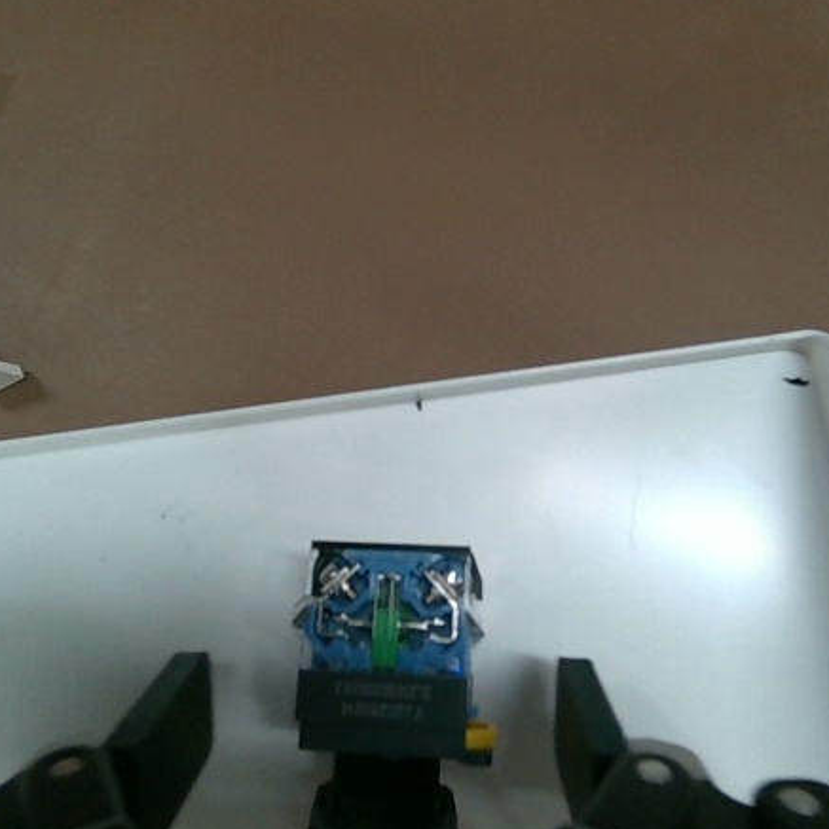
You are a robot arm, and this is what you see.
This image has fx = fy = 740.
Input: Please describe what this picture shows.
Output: The picture shows a small blue, black and green electrical component with metal contacts between two black gripper fingers, above a white tray with a raised rim on a brown surface.
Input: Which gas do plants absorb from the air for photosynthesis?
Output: Carbon dioxide.
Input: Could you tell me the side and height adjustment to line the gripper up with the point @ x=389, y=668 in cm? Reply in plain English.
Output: 0.1 cm right and 1.0 cm up, roughly.
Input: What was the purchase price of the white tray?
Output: The photo does not reveal what the tray cost.
